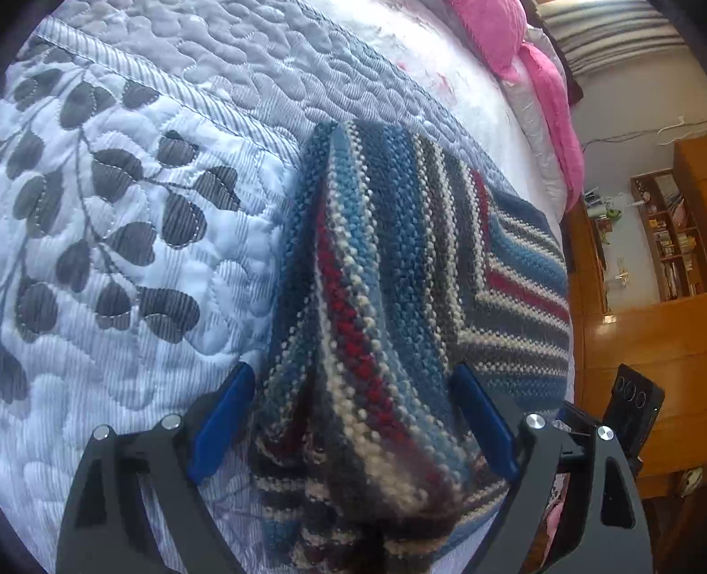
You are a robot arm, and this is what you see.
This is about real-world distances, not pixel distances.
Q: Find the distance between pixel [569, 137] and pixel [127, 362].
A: ~108.2 cm
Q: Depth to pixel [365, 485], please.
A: ~8.0 cm
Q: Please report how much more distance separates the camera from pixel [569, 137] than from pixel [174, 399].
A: ~51.5 cm
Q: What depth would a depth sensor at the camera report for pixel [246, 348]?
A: ~12.0 cm
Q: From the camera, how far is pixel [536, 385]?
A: ~14.8 cm
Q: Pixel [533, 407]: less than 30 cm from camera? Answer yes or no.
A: yes
